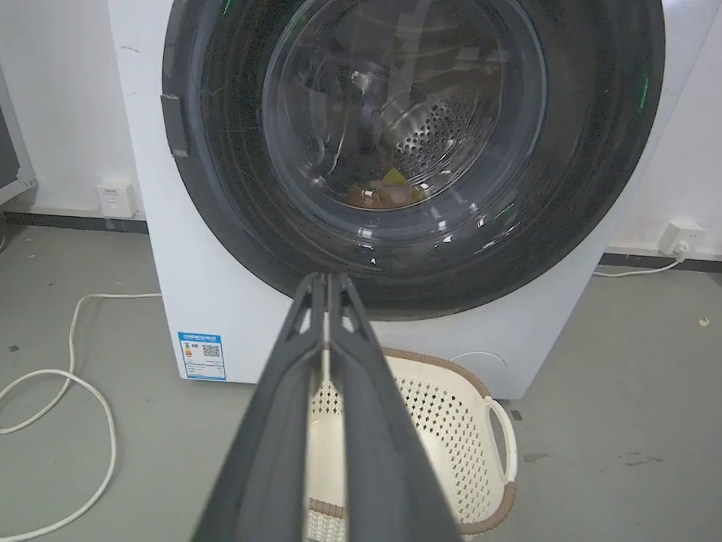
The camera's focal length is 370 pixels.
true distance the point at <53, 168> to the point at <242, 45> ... 38in
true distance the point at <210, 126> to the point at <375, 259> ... 10in
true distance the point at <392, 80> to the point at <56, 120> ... 39in
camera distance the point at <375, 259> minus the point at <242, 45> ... 5in
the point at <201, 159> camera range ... 15in
